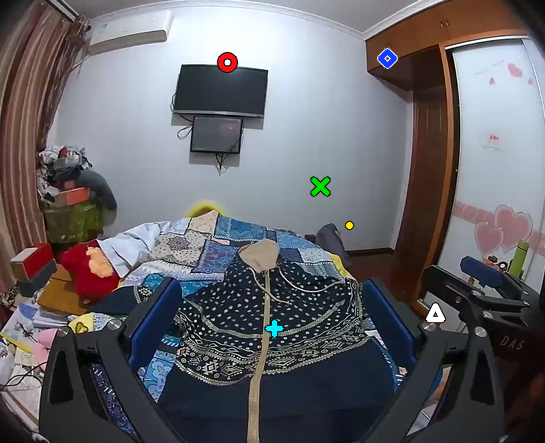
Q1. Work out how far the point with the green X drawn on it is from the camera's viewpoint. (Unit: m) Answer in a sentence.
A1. From where the picture was taken, the point with the green X drawn on it is about 1.98 meters away.

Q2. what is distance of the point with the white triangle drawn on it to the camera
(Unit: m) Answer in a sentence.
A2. Along the camera's viewing axis, the point with the white triangle drawn on it is 1.10 meters out.

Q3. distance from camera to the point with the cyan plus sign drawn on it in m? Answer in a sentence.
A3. The distance from the camera to the point with the cyan plus sign drawn on it is 0.47 meters.

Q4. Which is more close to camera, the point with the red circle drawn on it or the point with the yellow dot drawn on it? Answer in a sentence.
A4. For the point with the red circle drawn on it versus the point with the yellow dot drawn on it, closer to the camera is the point with the red circle drawn on it.

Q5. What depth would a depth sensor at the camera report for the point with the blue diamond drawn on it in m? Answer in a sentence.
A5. From the lens, the point with the blue diamond drawn on it is about 1.42 meters away.

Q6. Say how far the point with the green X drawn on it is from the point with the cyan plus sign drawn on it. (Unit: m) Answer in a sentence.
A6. A string stretched from the point with the green X drawn on it to the point with the cyan plus sign drawn on it would measure 1.68 meters.

